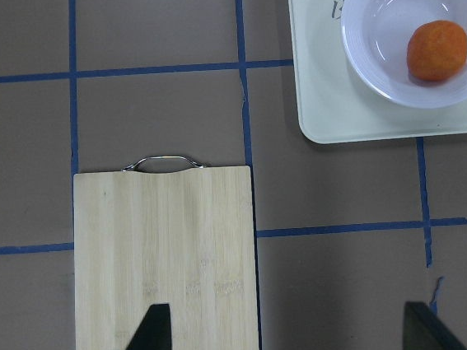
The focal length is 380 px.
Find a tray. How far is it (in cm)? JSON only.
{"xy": [338, 109], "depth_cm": 53.4}
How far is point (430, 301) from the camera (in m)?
0.516
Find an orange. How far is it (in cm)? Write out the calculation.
Position in the image: (437, 46)
Opposite edges: (437, 21), (437, 81)
Size in the image = 81 - 21 = 60 px
Real size: about 7.4 cm
Depth = focal length * real size / size in the image = 380 * 7.4 / 60 = 46.9 cm
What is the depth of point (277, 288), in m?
0.521
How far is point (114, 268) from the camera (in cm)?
51.3
